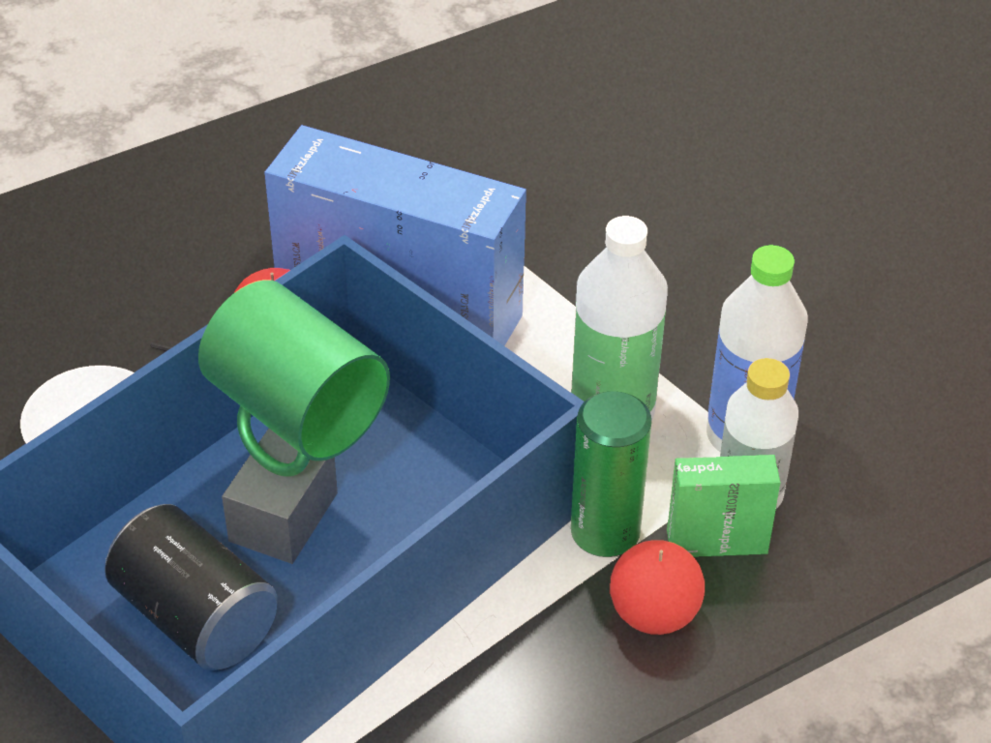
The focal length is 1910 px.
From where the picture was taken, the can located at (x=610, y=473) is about 1.36 m away.
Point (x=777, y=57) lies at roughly 1.86 m from the camera.
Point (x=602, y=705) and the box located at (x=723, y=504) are 0.17 m apart.
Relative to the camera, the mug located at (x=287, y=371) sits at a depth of 1.34 m.
